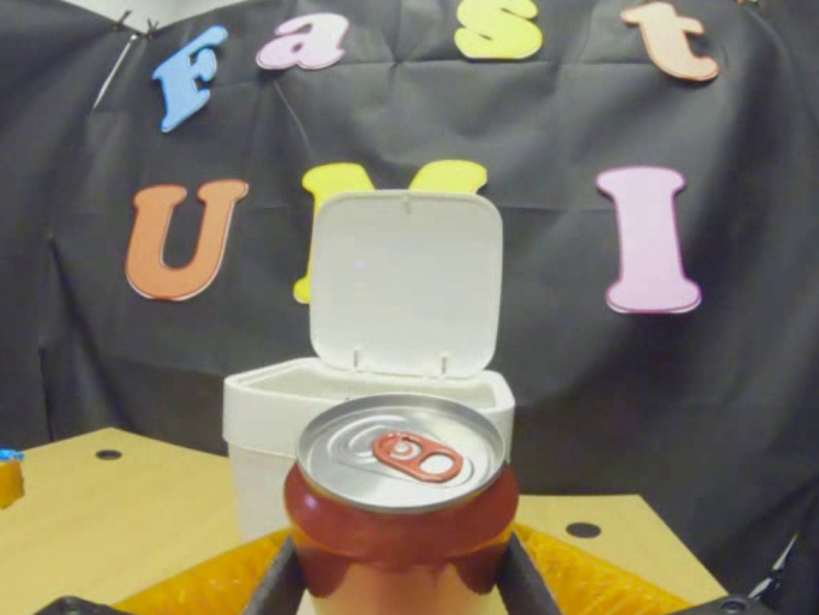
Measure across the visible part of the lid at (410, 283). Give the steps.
Actual size ~ 19.1 cm
Endpoints: (310, 280), (500, 286)
Apparent size = sqrt((500 - 310)**2 + (286 - 280)**2) = 190 px
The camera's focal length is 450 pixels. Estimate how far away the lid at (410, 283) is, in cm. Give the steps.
Distance = focal length * actual size / apparent size = 450 * 19.1 / 190 = 45.2 cm
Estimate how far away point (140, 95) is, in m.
0.920
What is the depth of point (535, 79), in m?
0.736
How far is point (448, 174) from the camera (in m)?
0.767
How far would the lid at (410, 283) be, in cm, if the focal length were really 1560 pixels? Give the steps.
Distance = focal length * actual size / apparent size = 1560 * 19.1 / 190 = 156.8 cm
